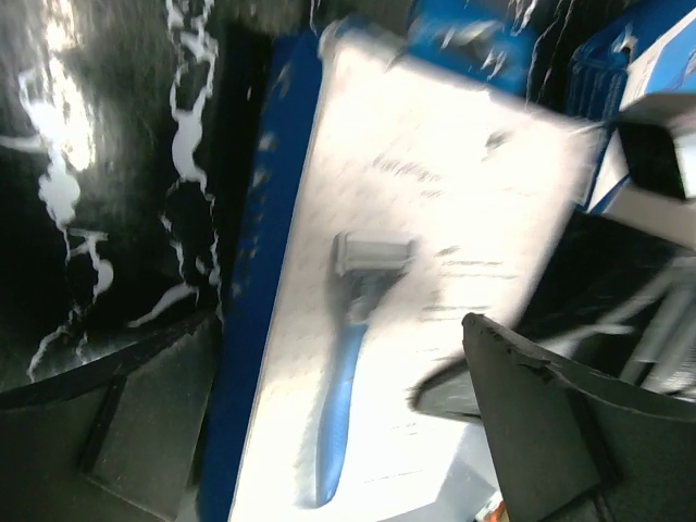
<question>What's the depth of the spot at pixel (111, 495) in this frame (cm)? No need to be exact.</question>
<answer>Relative to the camera, the spot at pixel (111, 495) sits at a depth of 8 cm.</answer>
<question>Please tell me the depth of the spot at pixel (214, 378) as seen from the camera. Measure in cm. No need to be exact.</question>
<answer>The depth at the spot at pixel (214, 378) is 15 cm.</answer>
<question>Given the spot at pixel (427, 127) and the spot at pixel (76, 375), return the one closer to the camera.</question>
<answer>The spot at pixel (427, 127) and the spot at pixel (76, 375) differ in depth, and the closer of them is the spot at pixel (76, 375).</answer>
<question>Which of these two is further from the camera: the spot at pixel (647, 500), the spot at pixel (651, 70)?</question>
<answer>In this photo, of the spot at pixel (647, 500) and the spot at pixel (651, 70), the more distant one is the spot at pixel (651, 70).</answer>
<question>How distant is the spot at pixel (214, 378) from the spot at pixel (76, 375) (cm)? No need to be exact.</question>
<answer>The straight-line distance between the spot at pixel (76, 375) and the spot at pixel (214, 378) is 7 cm.</answer>
